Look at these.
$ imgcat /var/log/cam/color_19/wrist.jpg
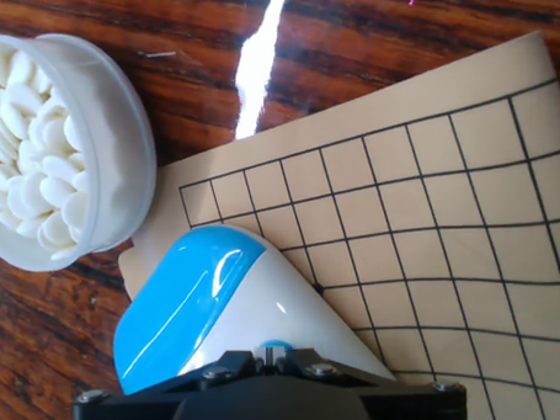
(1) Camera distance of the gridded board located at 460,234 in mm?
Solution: The gridded board located at 460,234 sits about 216 millimeters away.
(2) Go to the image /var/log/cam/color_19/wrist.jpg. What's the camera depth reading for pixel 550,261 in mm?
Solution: About 192 millimeters from the camera.
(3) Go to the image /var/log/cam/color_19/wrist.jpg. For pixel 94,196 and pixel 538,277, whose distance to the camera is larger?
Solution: Pixel 94,196 is more distant.
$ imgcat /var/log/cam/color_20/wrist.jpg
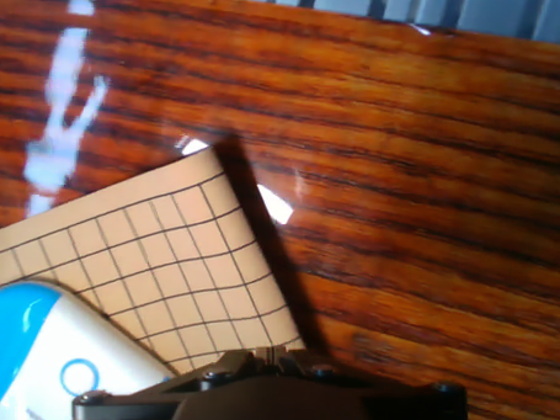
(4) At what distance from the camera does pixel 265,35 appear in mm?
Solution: 317 millimeters from the camera.
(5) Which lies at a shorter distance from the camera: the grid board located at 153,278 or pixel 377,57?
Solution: Pixel 377,57.
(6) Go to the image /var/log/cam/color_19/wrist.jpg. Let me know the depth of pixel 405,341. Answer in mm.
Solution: Roughly 253 millimeters.
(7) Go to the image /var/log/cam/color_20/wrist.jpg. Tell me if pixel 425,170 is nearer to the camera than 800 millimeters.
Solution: yes
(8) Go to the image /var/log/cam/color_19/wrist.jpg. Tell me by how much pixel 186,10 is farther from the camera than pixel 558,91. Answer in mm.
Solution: Roughly 99 millimeters.
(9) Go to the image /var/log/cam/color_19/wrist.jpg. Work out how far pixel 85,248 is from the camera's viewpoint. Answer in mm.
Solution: Around 292 millimeters.
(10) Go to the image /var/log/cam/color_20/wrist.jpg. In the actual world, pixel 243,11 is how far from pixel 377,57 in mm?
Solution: About 80 millimeters.
